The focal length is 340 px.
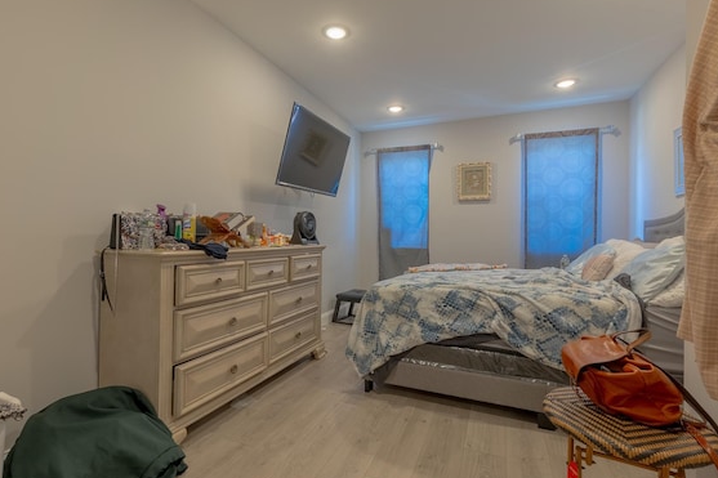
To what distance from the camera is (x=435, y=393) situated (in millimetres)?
2268

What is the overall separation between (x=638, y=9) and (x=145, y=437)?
363 centimetres

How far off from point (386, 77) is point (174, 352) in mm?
2842

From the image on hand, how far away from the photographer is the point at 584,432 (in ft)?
3.45

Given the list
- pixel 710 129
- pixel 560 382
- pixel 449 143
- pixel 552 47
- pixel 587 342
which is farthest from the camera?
pixel 449 143

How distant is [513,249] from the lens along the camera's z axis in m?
4.19

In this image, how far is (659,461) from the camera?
941mm

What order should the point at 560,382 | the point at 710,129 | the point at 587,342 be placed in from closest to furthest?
1. the point at 710,129
2. the point at 587,342
3. the point at 560,382

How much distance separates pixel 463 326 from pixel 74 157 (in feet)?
7.21

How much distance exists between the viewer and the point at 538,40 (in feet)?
8.53

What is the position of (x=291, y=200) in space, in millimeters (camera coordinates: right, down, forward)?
(-670, -387, 3409)

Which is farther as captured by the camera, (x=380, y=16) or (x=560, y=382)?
(x=380, y=16)

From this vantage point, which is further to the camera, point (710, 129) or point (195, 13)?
point (195, 13)

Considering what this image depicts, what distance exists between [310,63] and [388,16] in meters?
0.93

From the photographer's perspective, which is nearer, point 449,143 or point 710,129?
point 710,129

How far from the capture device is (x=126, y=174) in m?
1.84

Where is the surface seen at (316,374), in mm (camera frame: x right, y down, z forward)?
(-322, 1014, 2591)

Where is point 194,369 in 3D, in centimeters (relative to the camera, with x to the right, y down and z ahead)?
(-83, 65, 172)

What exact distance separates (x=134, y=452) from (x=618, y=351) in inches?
72.3

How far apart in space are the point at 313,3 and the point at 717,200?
2267 millimetres

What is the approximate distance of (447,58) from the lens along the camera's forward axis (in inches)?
113

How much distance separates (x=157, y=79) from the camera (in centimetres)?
199

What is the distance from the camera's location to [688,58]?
4.19ft
